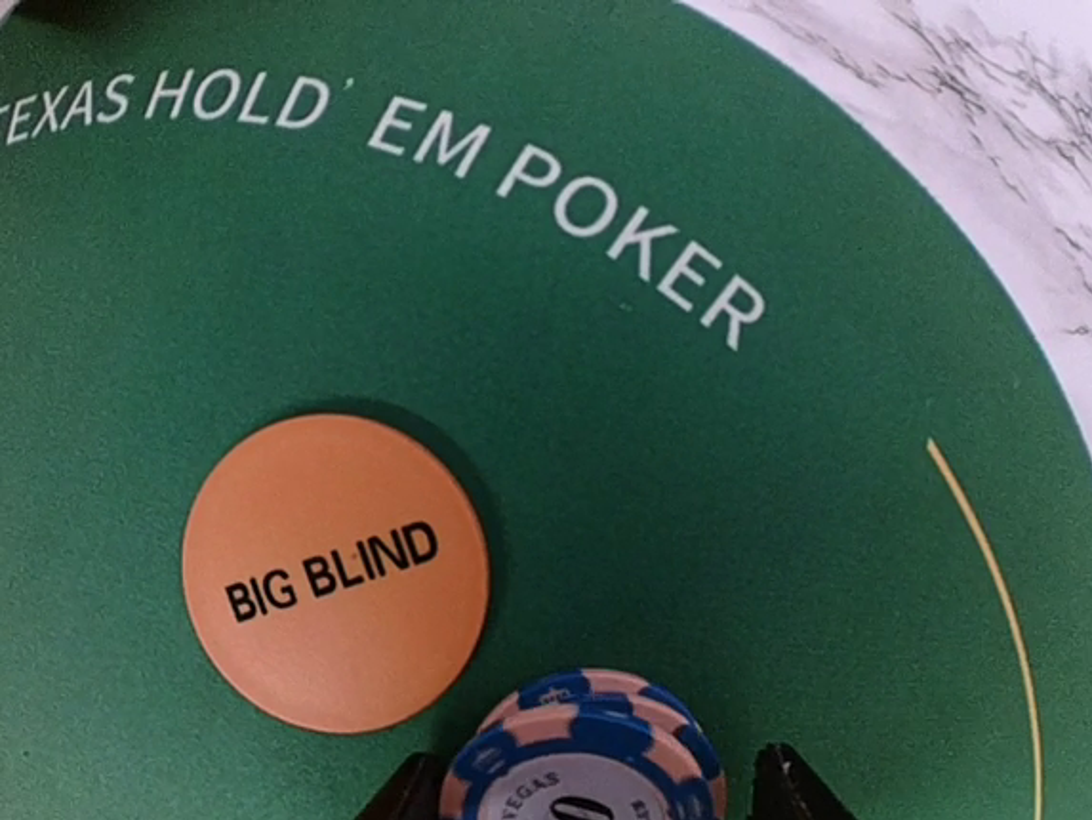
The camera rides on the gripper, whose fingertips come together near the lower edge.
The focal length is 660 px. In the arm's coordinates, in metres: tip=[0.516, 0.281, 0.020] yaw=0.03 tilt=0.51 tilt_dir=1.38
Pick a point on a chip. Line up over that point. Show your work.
Chip: pixel (578, 809)
Spot straight below the gripper: (601, 785)
Gap right in the picture ≈ -0.004 m
Gap up in the picture ≈ 0.000 m
Picture right, in the arm's axes = (cos(yaw), sin(yaw)) = (cos(0.03), sin(0.03)) = (1.000, 0.030)
Picture up, in the arm's axes = (-sin(yaw), cos(yaw)) = (-0.030, 1.000)
Move = gap right × picture right + gap up × picture up = -0.004 × (1.000, 0.030) + 0.000 × (-0.030, 1.000) = (-0.004, 0.000) m
Goal = tip + move = (0.516, 0.281) + (-0.004, 0.000) = (0.512, 0.281) m
Distance to move = √((-0.004)² + 0.000²) = 0.004 m
Lined up already (within 0.02 m)? 0.004 < 0.02, so yes
